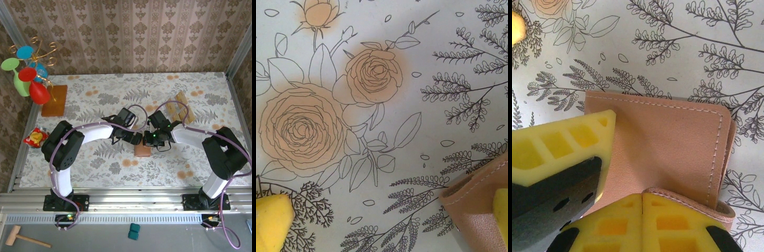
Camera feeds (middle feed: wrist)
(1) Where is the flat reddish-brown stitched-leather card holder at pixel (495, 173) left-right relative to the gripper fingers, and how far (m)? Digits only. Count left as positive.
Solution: -0.049
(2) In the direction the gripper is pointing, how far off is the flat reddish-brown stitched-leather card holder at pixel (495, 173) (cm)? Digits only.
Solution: 0.7
